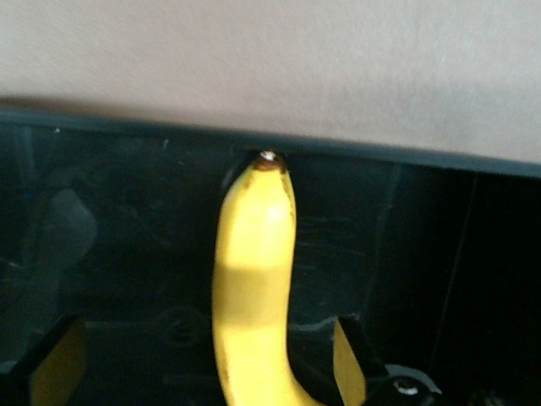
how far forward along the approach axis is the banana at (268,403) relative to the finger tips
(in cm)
4cm
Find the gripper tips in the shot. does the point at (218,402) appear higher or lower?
Lower
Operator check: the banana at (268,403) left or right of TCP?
Right
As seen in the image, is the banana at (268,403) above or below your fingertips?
Below
